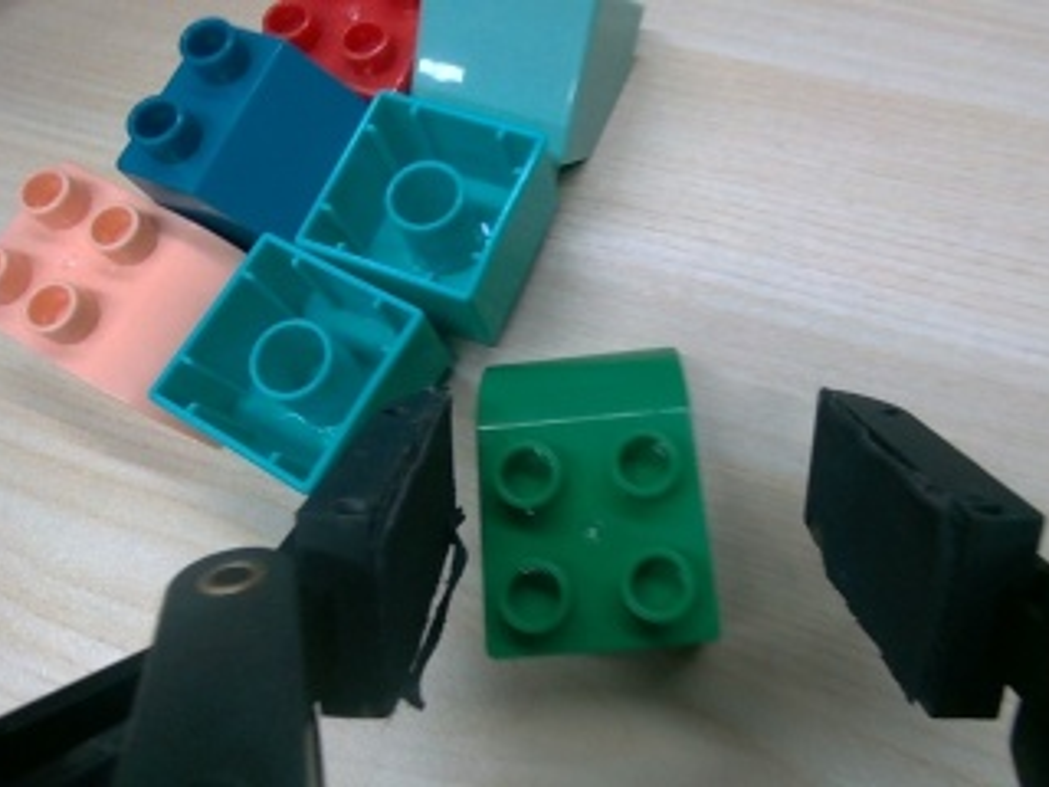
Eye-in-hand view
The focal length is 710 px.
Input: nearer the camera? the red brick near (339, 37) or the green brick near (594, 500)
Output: The green brick
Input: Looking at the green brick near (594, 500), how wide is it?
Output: 3.2 cm
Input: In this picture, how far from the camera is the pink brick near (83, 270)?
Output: 12.0 cm
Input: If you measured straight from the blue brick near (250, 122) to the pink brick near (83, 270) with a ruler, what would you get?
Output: 3.9 cm
